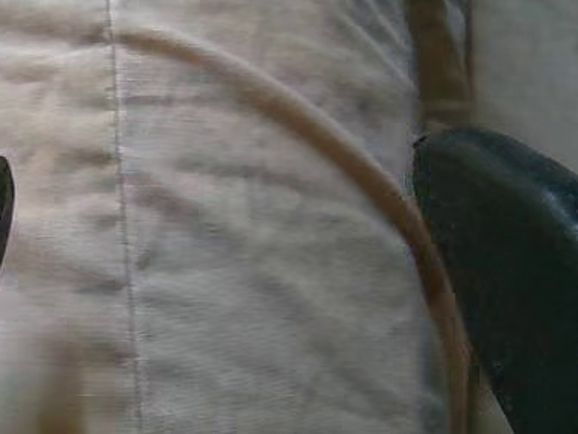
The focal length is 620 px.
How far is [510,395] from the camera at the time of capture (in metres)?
0.084

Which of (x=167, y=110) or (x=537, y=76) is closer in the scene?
(x=167, y=110)

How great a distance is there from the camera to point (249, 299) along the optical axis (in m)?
0.115

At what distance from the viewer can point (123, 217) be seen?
0.120 metres

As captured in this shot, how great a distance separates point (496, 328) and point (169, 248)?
0.061 meters

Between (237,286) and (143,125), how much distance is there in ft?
0.131

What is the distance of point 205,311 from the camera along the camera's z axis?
0.374 ft

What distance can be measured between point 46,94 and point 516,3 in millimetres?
208

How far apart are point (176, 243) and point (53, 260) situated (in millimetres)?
26

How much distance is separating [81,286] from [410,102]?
0.092 meters

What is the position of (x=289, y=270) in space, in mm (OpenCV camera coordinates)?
(0, 10, 118)

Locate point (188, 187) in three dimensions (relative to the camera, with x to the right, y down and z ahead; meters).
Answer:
(-0.020, -0.006, 0.121)

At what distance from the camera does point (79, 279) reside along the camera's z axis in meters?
0.117

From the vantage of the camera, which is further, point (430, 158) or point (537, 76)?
point (537, 76)

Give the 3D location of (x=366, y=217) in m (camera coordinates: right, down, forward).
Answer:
(0.016, 0.000, 0.131)

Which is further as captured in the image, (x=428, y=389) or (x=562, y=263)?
(x=428, y=389)

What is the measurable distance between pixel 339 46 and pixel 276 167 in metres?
0.038

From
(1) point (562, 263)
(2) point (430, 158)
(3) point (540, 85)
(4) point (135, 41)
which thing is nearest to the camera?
(1) point (562, 263)

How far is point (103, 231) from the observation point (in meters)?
0.120

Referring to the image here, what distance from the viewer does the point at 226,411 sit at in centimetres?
10.8

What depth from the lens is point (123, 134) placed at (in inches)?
4.94

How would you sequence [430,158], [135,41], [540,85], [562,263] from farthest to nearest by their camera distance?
[540,85] → [135,41] → [430,158] → [562,263]

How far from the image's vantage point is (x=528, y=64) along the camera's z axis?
25.6cm
